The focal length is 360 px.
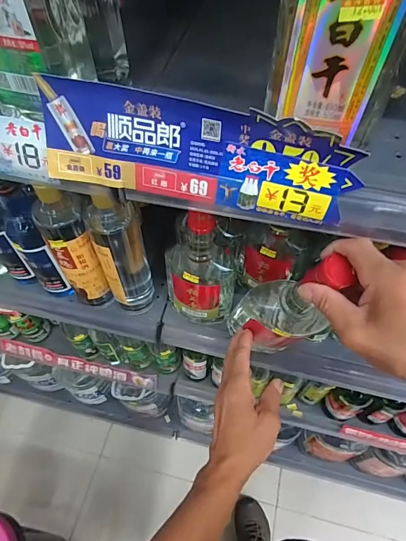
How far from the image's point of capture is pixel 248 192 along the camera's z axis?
279 millimetres

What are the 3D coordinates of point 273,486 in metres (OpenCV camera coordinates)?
(0.229, 0.706, 1.169)

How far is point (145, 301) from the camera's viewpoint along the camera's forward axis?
0.566 metres

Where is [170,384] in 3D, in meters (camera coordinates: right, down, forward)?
(-0.078, 0.274, 0.859)

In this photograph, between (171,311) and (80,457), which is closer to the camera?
(171,311)

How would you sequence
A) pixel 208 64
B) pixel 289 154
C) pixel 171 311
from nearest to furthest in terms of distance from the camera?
pixel 289 154 → pixel 208 64 → pixel 171 311

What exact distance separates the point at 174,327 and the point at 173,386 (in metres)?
0.339

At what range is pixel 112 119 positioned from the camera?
269 millimetres

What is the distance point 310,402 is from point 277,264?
452 mm

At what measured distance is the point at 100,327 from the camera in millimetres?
623

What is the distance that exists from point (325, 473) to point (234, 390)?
895 millimetres

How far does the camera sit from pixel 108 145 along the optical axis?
0.922 feet

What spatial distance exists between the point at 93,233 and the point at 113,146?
18.3 cm

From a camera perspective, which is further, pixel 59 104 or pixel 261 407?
pixel 261 407

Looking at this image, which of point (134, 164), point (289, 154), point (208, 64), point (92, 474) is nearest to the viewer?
point (289, 154)

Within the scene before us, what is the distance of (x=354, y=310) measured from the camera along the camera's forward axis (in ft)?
0.912

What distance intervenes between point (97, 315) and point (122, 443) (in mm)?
830

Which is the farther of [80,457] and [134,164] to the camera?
[80,457]

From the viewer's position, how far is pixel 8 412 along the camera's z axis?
1.231 metres

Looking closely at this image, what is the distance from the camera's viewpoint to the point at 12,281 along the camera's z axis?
2.028 ft

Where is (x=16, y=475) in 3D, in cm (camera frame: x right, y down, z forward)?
(-60.6, 66.6, 116.3)

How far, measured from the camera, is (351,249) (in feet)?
0.926

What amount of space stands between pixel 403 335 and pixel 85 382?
949mm
